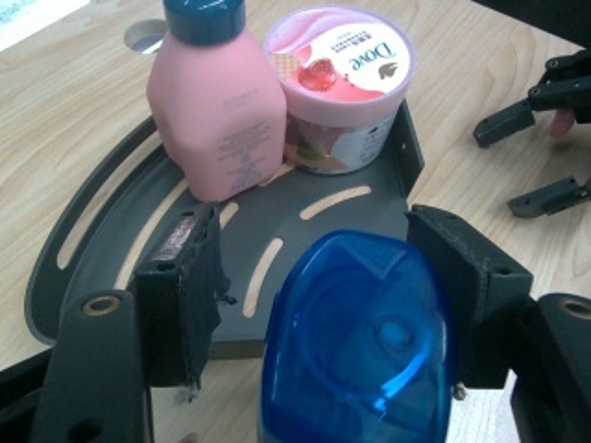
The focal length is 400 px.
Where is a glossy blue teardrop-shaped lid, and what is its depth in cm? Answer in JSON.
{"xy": [357, 381], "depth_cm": 7.2}
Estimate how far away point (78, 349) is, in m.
0.06
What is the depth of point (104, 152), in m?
0.30
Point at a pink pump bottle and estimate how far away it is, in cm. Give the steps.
Location: (215, 96)
Edges: (154, 116), (273, 69)
Span in pixels = √((273 - 154)² + (116 - 69)²) = 128 px
Physical span ≈ 7.0 cm
Depth = focal length · physical span / span in pixels = 400 · 7.0 / 128 = 21.9 cm
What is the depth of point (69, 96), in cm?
32.5
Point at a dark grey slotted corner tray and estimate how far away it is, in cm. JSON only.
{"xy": [266, 220], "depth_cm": 27.0}
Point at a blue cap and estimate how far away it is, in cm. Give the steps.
Location: (204, 21)
Edges: (168, 23), (244, 23)
Span in pixels = 244 - 168 = 76 px
Physical span ≈ 3.5 cm
Depth = focal length · physical span / span in pixels = 400 · 3.5 / 76 = 18.4 cm
